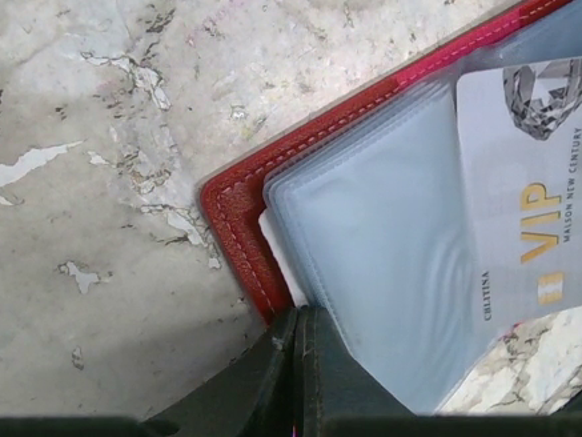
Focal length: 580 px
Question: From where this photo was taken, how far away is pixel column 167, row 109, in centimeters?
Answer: 12 cm

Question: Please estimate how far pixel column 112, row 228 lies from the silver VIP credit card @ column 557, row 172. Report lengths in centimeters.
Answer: 12 cm

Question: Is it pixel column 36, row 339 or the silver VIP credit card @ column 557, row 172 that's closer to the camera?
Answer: Pixel column 36, row 339

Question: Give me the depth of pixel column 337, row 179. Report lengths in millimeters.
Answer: 135 mm

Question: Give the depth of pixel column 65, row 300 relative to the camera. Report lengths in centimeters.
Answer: 12 cm

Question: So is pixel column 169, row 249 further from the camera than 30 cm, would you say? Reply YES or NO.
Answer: NO

